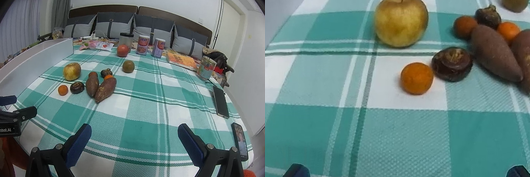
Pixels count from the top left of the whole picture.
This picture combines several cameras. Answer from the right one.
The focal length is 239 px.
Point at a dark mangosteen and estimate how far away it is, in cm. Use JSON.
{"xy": [452, 64], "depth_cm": 23.5}
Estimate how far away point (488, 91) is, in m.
0.237
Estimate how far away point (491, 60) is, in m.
0.237
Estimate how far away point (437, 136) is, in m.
0.204
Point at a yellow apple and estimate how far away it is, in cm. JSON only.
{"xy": [402, 19], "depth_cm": 24.8}
